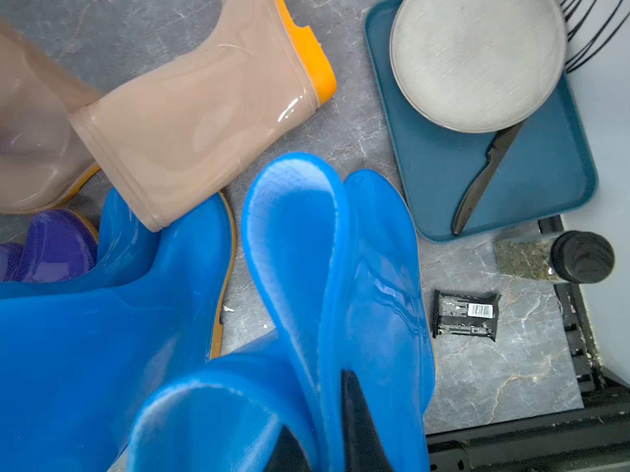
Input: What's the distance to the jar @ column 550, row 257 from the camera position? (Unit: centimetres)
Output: 23
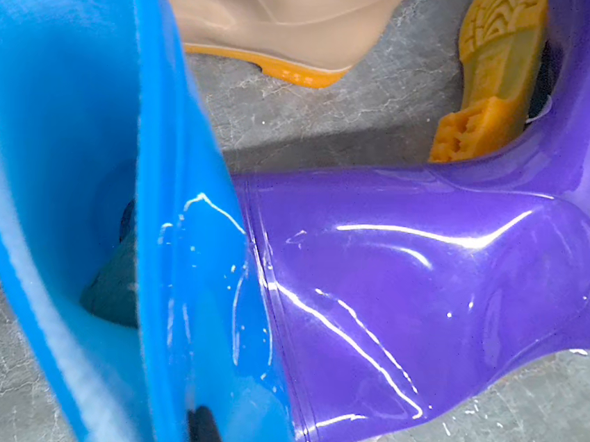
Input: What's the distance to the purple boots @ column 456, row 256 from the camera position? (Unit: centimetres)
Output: 31
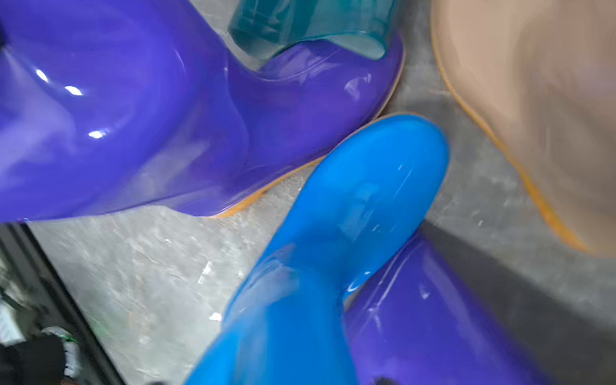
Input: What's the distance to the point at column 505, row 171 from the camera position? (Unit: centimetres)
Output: 28
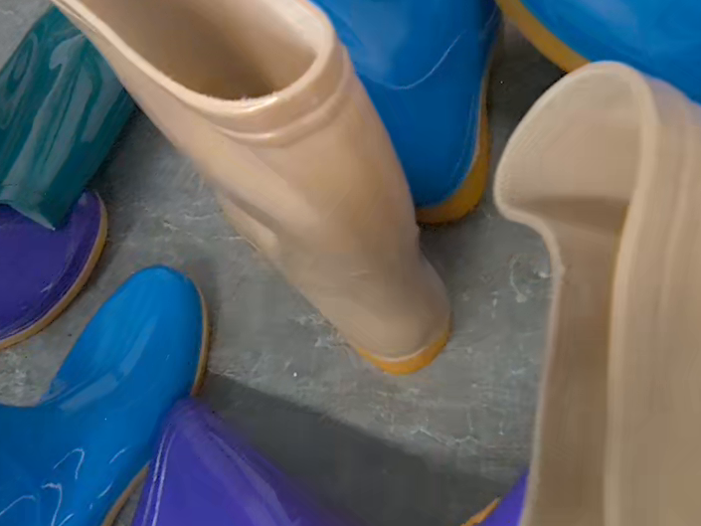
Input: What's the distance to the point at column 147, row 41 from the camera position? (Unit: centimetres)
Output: 21
